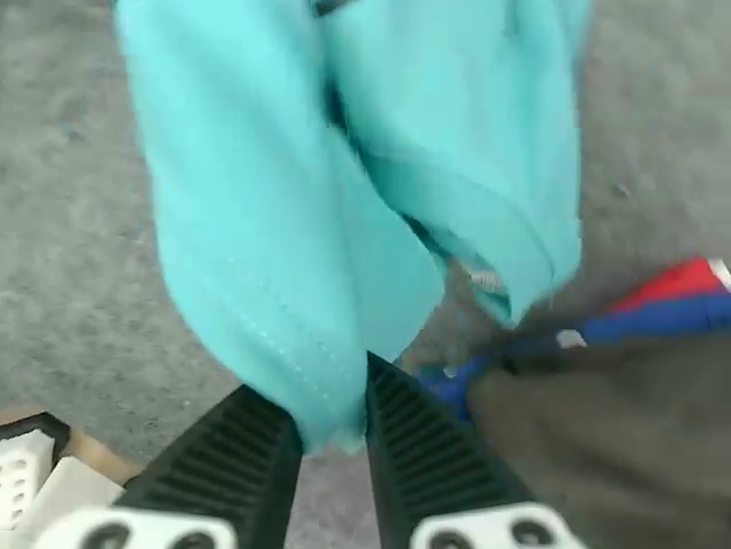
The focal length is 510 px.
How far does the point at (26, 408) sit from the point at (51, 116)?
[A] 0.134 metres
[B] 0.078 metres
A
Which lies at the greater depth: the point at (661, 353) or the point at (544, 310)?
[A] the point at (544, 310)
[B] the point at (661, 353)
A
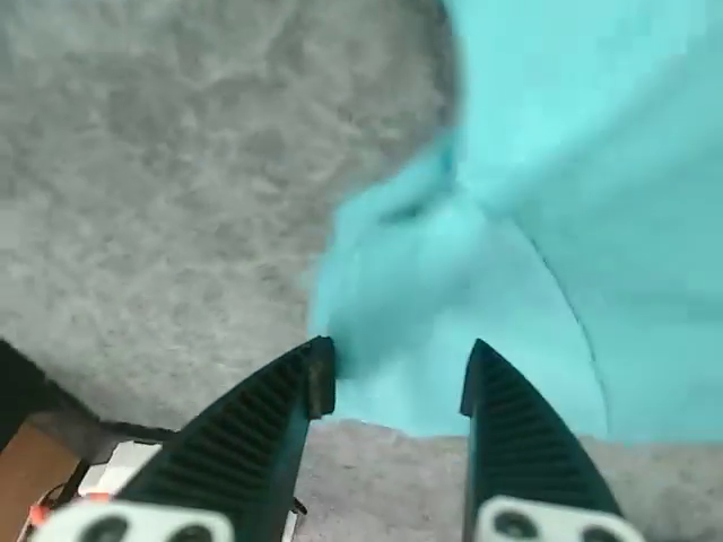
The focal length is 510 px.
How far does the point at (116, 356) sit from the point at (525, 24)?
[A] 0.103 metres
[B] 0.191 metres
B
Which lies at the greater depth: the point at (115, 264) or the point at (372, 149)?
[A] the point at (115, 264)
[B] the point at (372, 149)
A
